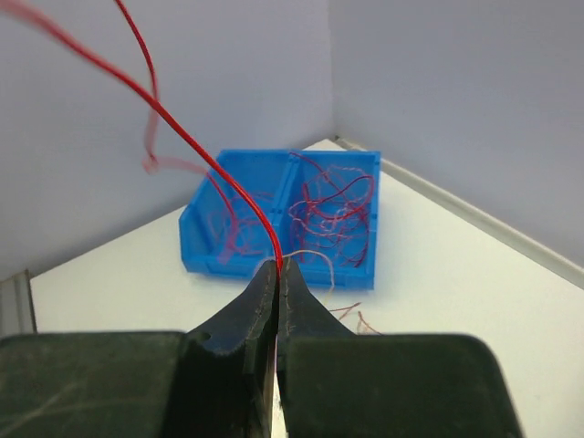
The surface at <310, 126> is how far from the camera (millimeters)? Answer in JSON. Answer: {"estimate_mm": 888}
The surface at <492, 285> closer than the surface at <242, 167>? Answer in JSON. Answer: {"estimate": true}
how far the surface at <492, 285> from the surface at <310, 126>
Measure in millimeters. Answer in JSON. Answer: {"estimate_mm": 544}
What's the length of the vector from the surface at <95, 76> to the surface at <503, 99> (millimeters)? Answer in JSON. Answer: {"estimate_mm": 637}
